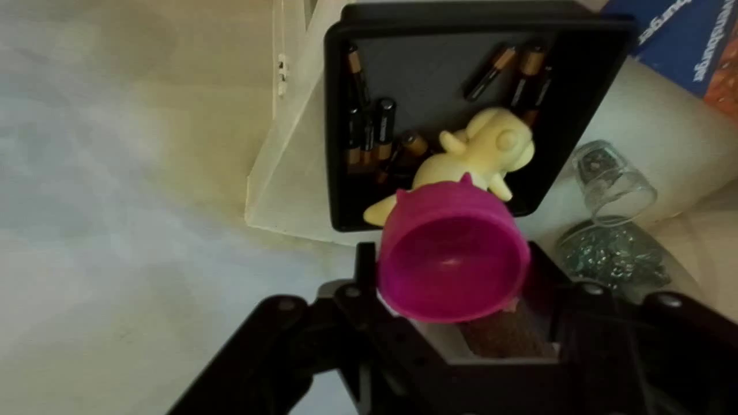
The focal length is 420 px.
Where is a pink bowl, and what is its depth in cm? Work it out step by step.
Position in the image: (454, 254)
Opposite edges: (433, 184), (466, 320)
Size in the image = sqrt((466 - 433)**2 + (320 - 184)**2) = 140 px
True size ~ 5.5 cm
Distance from the camera = focal length * true size / size in the image = 420 * 5.5 / 140 = 16.5 cm
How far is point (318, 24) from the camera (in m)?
0.284
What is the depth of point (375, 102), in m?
0.291
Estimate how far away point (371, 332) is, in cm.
9.7
